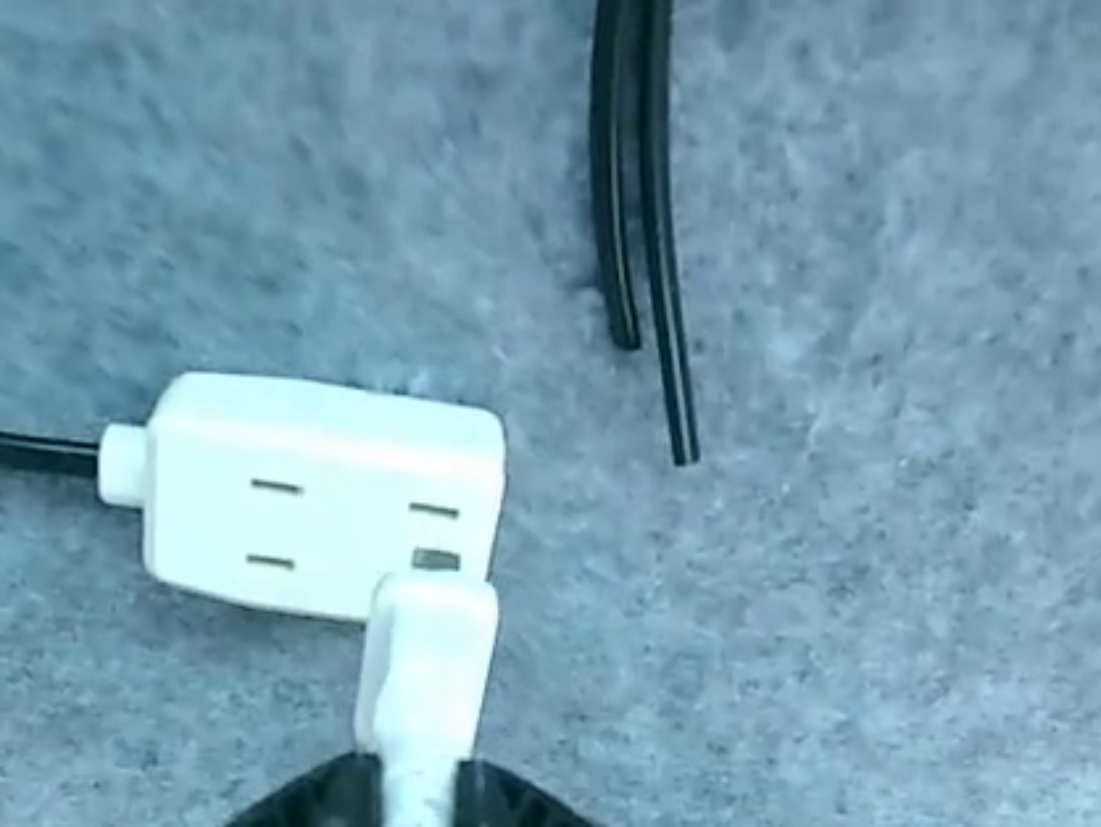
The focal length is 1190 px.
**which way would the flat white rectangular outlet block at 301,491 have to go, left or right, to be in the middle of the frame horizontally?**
right

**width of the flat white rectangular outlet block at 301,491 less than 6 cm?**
Yes.

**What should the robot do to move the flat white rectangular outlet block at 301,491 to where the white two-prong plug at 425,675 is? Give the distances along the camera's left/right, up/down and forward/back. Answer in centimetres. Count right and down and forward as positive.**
(+1.9, +2.4, -2.7)

